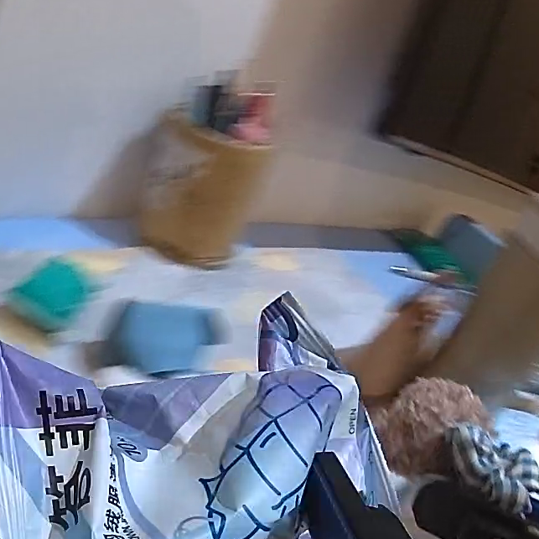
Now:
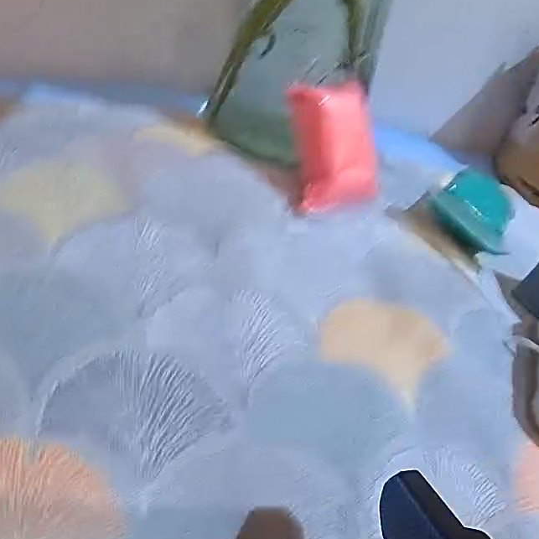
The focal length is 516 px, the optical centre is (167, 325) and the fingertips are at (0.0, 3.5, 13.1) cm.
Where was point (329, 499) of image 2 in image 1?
out of view
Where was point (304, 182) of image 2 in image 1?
out of view
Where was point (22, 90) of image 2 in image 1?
out of view
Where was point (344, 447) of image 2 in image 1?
out of view
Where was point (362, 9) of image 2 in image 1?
out of view
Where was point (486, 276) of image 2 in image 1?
[64, 348]
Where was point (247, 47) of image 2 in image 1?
out of view
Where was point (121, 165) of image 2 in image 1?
out of view
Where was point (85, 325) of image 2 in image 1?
out of view
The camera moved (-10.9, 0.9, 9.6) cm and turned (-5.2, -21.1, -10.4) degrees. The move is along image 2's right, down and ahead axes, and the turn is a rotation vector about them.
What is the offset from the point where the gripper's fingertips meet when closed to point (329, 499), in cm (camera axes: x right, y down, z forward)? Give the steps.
Match in image 1: out of view, so can't triangulate
Estimated depth ≈ 14.0 cm
Right of the camera ≈ 4.7 cm
Down from the camera ≈ 5.1 cm
Offset = (right, down, depth) − fingertips = (4.7, 5.1, 14.0) − (0.0, 3.5, 13.1) = (4.7, 1.6, 0.9) cm
Between the fingers? maybe
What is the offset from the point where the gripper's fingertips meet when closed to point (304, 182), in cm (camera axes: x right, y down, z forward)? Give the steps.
Match in image 1: out of view, so can't triangulate
Estimated depth ≈ 22.6 cm
Right of the camera ≈ 6.4 cm
Down from the camera ≈ -6.6 cm
Offset = (right, down, depth) − fingertips = (6.4, -6.6, 22.6) − (0.0, 3.5, 13.1) = (6.4, -10.1, 9.5) cm
Between the fingers? no
